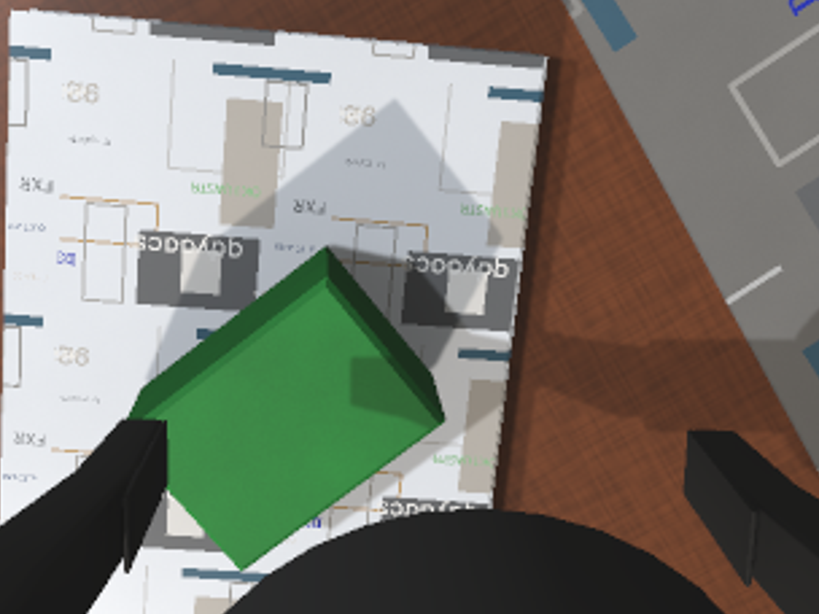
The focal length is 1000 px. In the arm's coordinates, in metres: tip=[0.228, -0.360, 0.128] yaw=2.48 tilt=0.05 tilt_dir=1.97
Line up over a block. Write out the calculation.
Block: at (289, 407)
Spot straight below the gripper: (389, 299)
Gap right in the image ≈ -0.023 m
Gap up in the image ≈ -0.016 m
Image right, in the arm's axes = (cos(yaw), sin(yaw)) = (cos(2.48), sin(2.48)) = (-0.789, 0.614)
Image up, in the arm's axes = (-sin(yaw), cos(yaw)) = (-0.614, -0.789)
Move = gap right × image right + gap up × image up = -0.023 × (-0.789, 0.614) + (-0.016) × (-0.614, -0.789) = (0.028, -0.001) m
Goal = tip + move = (0.228, -0.360) + (0.028, -0.001) = (0.256, -0.361) m
Length of the move = √(0.028² + (-0.001)²) = 0.028 m
Already lined up (within 0.02 m)? 0.028 ≥ 0.02, so no
